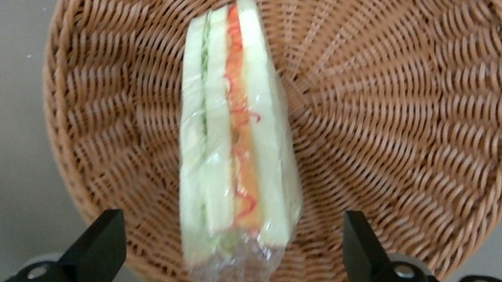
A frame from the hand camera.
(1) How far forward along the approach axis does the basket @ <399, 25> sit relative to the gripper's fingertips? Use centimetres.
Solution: 9.3 cm from the fingertips.
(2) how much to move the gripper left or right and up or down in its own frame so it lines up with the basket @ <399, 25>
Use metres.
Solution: You'd move 0.100 m right and 0.085 m up.
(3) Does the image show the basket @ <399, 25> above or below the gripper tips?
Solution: The basket @ <399, 25> appears above the gripper tips in the image.
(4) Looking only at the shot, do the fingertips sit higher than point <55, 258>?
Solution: Yes.
